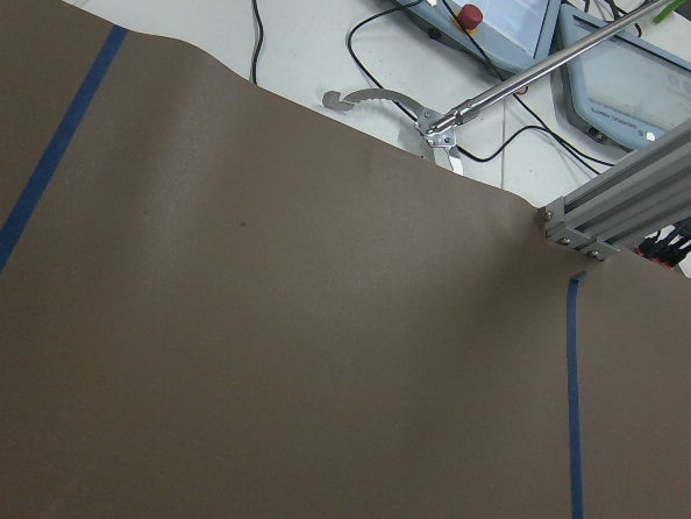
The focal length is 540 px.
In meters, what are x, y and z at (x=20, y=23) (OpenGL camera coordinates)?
(-0.209, 0.152, -0.342)

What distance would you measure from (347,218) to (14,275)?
211 mm

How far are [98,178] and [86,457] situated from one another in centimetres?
16.0

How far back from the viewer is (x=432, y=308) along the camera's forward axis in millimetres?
392

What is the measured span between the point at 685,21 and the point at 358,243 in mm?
960

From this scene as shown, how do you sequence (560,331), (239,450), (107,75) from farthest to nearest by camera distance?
(560,331) > (107,75) > (239,450)

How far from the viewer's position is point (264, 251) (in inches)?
13.90

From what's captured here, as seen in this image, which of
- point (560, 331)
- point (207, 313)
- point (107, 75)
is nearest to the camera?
point (207, 313)

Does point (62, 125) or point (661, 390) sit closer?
point (62, 125)

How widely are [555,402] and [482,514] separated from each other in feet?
0.354

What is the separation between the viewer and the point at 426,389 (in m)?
0.363

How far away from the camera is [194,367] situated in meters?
0.307

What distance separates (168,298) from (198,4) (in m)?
0.370

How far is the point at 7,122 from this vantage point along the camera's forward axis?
1.031ft

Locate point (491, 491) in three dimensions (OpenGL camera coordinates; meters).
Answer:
(0.094, -0.150, -0.352)

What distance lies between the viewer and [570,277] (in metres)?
0.463

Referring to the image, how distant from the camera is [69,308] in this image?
0.290 metres

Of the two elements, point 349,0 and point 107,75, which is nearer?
point 107,75

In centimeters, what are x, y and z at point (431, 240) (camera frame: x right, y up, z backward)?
(6.5, 1.5, -41.6)

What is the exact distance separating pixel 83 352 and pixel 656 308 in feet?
1.550

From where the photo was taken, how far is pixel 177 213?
338 millimetres

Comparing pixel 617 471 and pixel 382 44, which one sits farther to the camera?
pixel 382 44

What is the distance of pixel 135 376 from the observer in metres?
0.292
